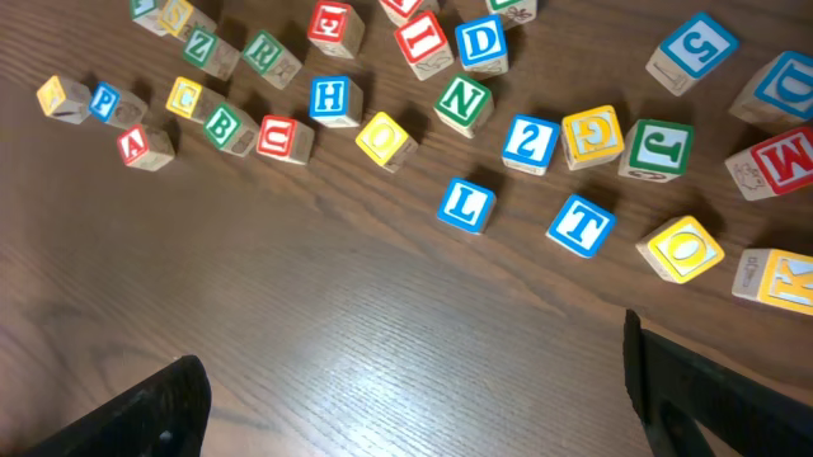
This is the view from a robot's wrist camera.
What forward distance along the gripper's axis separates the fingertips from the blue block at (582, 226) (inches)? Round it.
~6 inches
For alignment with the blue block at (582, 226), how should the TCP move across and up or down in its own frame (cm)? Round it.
Right: 11 centimeters, then down: 3 centimeters
